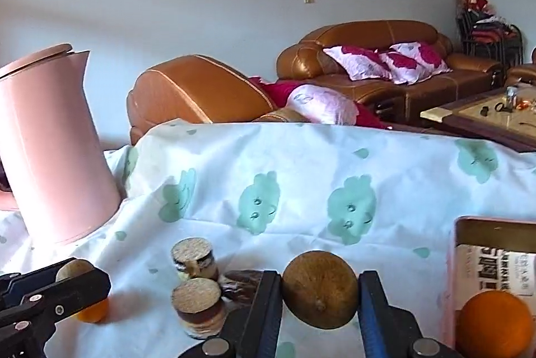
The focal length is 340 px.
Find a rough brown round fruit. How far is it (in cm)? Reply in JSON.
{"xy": [320, 288], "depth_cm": 10.9}
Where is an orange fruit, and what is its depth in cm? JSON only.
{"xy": [494, 326], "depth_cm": 15.8}
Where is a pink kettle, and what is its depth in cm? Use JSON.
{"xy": [65, 192], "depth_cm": 31.0}
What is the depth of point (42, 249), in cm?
30.9
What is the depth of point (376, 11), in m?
3.064
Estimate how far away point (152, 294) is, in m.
0.247
